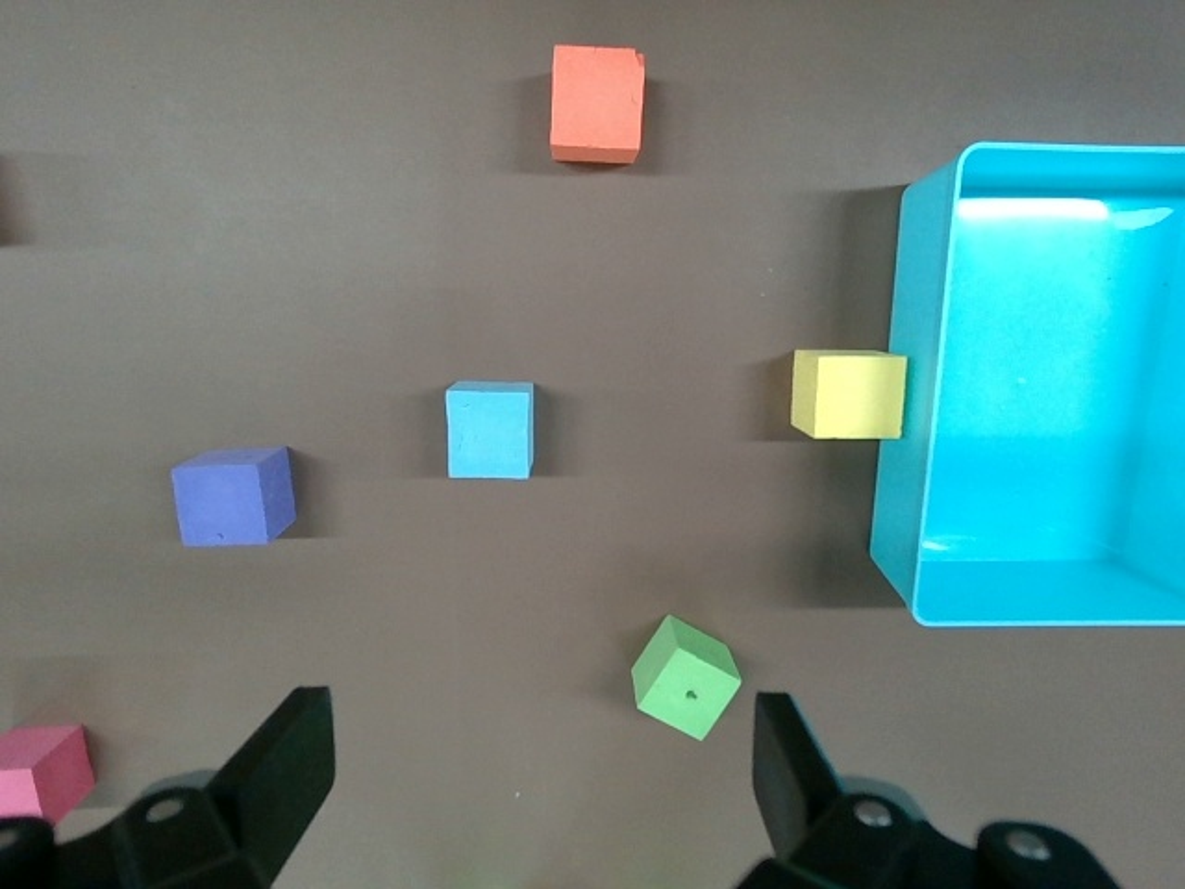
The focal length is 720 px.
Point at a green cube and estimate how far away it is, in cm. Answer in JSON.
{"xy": [686, 671], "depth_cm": 55.0}
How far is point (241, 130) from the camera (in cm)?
51.7
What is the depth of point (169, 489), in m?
0.570
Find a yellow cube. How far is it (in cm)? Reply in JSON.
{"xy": [848, 393], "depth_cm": 50.8}
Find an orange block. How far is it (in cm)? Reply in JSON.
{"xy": [598, 82], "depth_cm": 46.2}
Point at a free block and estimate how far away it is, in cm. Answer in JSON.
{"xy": [236, 500], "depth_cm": 51.4}
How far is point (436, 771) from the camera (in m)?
0.628
